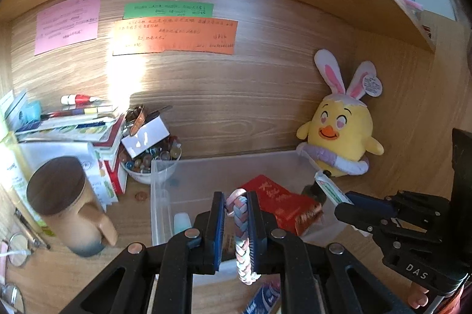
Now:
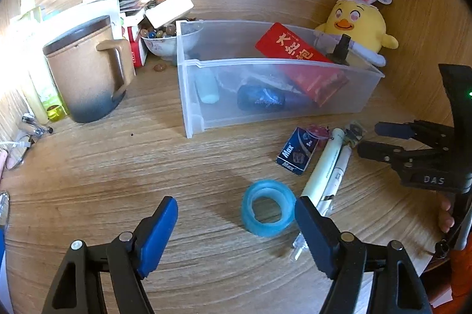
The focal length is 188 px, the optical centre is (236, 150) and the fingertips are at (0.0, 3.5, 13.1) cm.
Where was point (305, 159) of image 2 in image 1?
[265, 313]
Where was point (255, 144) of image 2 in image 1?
[225, 300]
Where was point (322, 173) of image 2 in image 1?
out of view
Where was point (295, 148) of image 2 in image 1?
[258, 304]
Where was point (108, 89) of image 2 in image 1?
[96, 238]
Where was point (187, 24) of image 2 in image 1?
[163, 164]
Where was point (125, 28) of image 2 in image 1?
[102, 162]
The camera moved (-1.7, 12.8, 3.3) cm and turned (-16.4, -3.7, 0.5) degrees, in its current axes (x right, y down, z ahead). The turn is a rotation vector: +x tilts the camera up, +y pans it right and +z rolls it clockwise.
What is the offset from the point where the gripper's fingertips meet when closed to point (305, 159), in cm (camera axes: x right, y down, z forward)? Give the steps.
In image 1: (265, 313)
Lens distortion: too large to triangulate
Depth ~ 16.3 cm
Right of the camera ~ 6.3 cm
Down from the camera ~ 0.8 cm
Offset = (right, down, depth) - fingertips = (6.3, 0.8, 16.3) - (0.0, 3.5, 13.1) = (6.3, -2.7, 3.2) cm
Between the fingers? no
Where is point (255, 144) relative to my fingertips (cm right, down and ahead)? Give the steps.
In image 1: (225, 300)
Lens distortion: too large to triangulate
Depth ~ 17.9 cm
Right of the camera = (x - centre x) * depth / focal length = (255 - 236) * 17.9 / 188 = 1.8 cm
Down from the camera = (y - centre y) * depth / focal length = (144 - 150) * 17.9 / 188 = -0.6 cm
Offset = (right, down, depth) - fingertips = (1.8, -0.6, 17.9) - (0.0, 3.5, 13.1) = (1.8, -4.1, 4.8) cm
Between the fingers? no
